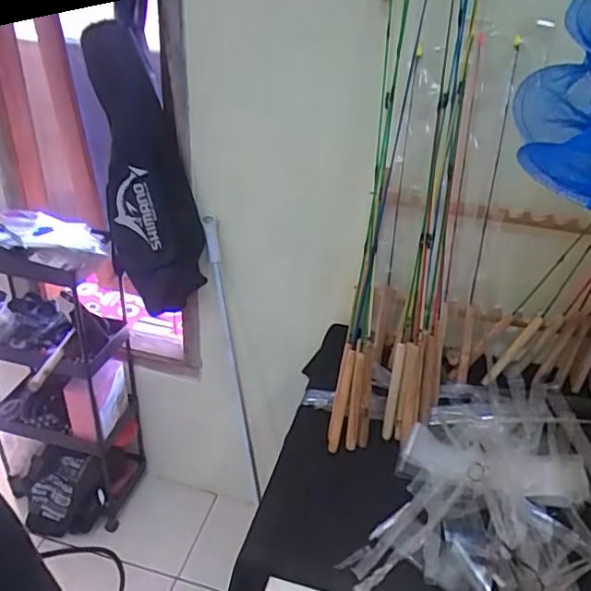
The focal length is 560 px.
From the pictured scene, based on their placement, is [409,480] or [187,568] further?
[187,568]

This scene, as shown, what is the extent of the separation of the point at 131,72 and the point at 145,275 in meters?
0.398

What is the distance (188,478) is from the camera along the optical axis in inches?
65.23

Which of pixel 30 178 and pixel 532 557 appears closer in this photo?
pixel 532 557

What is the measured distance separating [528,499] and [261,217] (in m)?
0.942

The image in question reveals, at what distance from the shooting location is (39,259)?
3.845 ft

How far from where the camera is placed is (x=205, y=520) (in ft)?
5.283

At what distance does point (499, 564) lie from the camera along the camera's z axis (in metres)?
0.780

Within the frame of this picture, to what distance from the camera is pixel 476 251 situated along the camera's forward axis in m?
1.100

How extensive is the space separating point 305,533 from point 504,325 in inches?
21.65

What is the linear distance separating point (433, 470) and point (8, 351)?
3.334 feet

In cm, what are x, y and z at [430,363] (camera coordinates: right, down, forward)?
(23.5, 11.8, 97.7)

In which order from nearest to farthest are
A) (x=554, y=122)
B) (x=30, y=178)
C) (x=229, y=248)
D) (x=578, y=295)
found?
(x=554, y=122) < (x=578, y=295) < (x=30, y=178) < (x=229, y=248)

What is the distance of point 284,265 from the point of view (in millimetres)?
1418

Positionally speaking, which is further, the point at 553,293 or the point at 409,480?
the point at 553,293

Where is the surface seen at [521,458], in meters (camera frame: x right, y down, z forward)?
(0.363, 0.262, 0.906)

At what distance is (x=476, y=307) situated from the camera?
1118mm

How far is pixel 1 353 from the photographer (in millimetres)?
1343

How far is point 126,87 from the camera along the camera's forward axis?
3.511ft

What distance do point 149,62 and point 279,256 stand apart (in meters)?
0.549

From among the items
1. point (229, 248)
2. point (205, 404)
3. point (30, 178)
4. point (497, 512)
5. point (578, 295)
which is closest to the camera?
point (497, 512)

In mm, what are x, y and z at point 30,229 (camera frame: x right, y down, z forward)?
(-578, -144, 1224)

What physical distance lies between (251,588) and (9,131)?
1075mm
